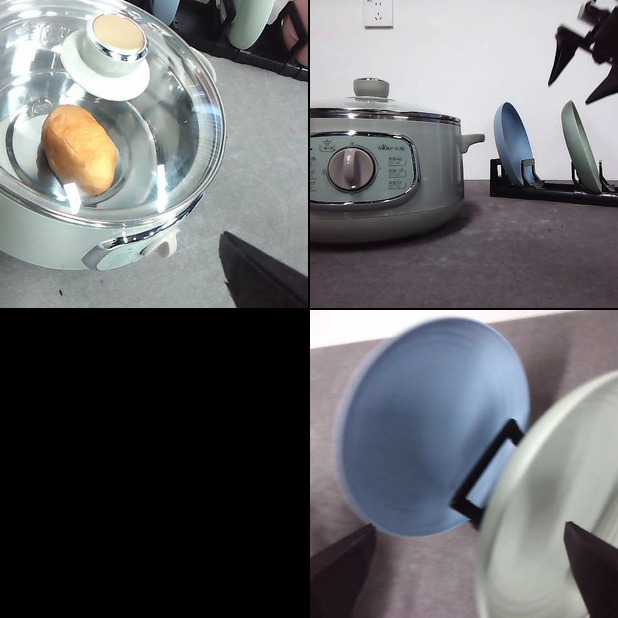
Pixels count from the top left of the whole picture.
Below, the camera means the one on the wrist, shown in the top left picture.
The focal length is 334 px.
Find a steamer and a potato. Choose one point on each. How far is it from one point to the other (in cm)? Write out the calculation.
Steamer: at (37, 232), depth ≈ 24.0 cm
Potato: at (79, 149), depth ≈ 29.2 cm
Difference across the image ≈ 6.7 cm
Depth difference = 29.2 - 24.0 = 5.2 cm
Distance = sqrt(difference across the image^2 + depth difference^2) = sqrt(6.7^2 + 5.2^2) = 8.5 cm
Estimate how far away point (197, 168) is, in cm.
28.7
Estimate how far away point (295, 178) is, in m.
0.508
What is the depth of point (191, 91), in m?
0.334
